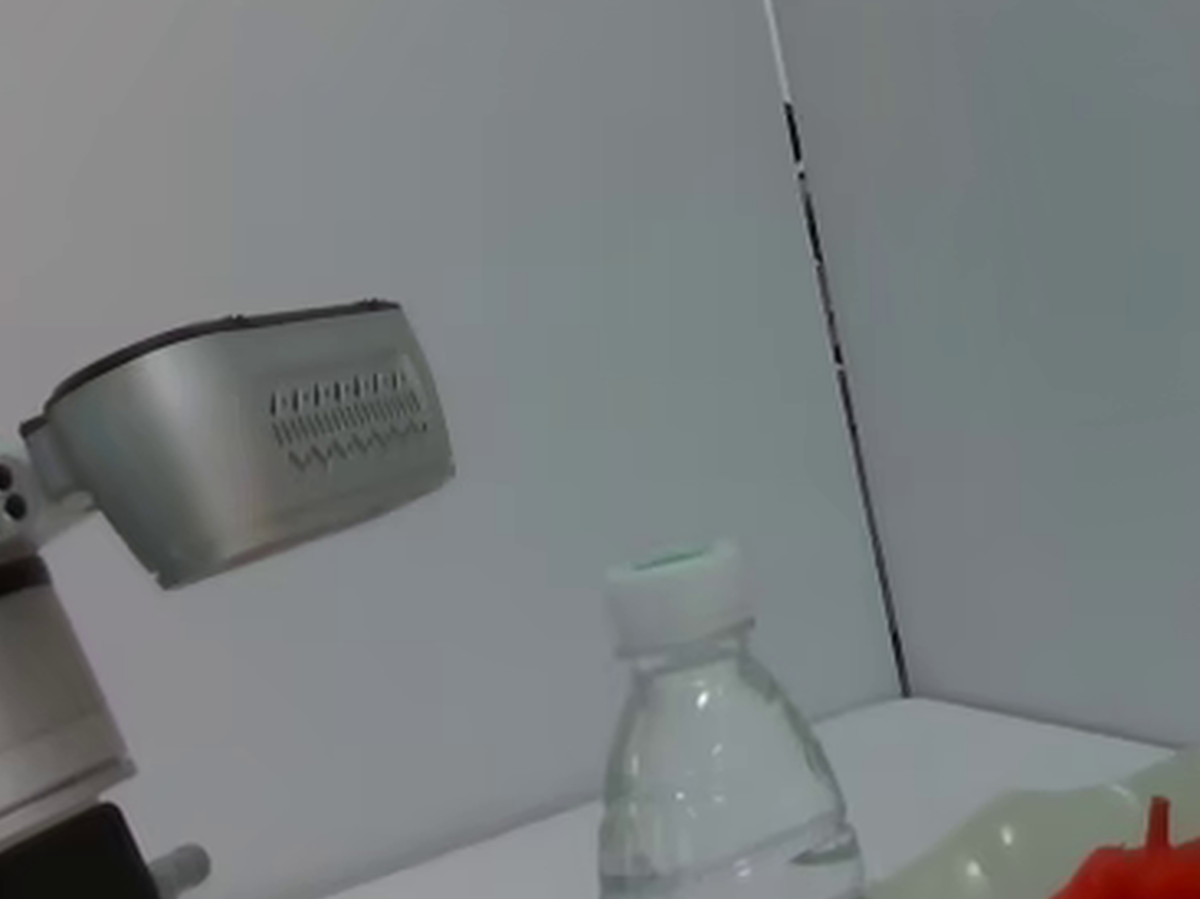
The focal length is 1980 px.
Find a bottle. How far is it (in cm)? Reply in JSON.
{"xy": [736, 880], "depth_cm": 43.4}
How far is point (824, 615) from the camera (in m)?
1.01
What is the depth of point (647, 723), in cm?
44.4
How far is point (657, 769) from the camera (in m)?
0.44
